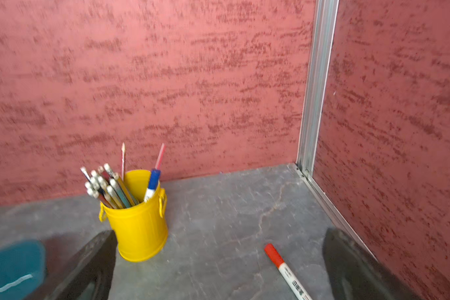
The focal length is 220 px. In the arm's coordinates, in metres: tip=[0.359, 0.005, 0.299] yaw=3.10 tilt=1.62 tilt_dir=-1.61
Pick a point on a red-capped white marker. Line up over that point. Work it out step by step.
Red-capped white marker: pixel (291, 280)
Going straight down, the gripper lands: below the picture
Error right in the picture ~ 0.090 m
Error up in the picture ~ 0.152 m
Picture right, in the arm's axes = (cos(yaw), sin(yaw)) = (cos(3.10), sin(3.10)) = (-0.999, 0.042)
Picture up, in the arm's axes = (-sin(yaw), cos(yaw)) = (-0.042, -0.999)
Move = error right * picture right + error up * picture up = 0.090 * (-0.999, 0.042) + 0.152 * (-0.042, -0.999) = (-0.096, -0.148) m
Goal = tip + move = (0.359, 0.005) + (-0.096, -0.148) = (0.263, -0.143) m
Distance to move = sqrt((-0.096)**2 + (-0.148)**2) = 0.176 m
Lined up before moving (within 0.02 m)? 0.176 >= 0.02, so no
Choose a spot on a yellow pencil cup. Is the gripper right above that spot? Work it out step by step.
Yellow pencil cup: pixel (141, 225)
Going straight down, the gripper lands: below the picture
Error right in the picture ~ -0.144 m
Error up in the picture ~ 0.199 m
Picture right, in the arm's axes = (cos(yaw), sin(yaw)) = (cos(3.10), sin(3.10)) = (-0.999, 0.042)
Picture up, in the arm's axes = (-sin(yaw), cos(yaw)) = (-0.042, -0.999)
Move = error right * picture right + error up * picture up = -0.144 * (-0.999, 0.042) + 0.199 * (-0.042, -0.999) = (0.135, -0.205) m
Goal = tip + move = (0.359, 0.005) + (0.135, -0.205) = (0.494, -0.200) m
Distance to move = sqrt(0.135**2 + (-0.205)**2) = 0.245 m
Lined up (within 0.02 m)? 0.245 >= 0.02, so no
